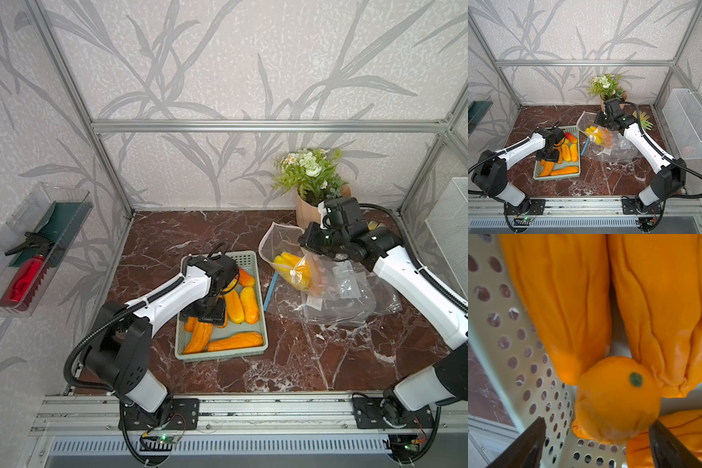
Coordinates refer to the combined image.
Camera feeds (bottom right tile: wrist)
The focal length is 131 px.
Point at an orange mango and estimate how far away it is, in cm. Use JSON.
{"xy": [615, 402], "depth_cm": 7.0}
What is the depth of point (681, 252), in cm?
6.7
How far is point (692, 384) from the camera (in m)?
0.09
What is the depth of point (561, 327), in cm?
8.5
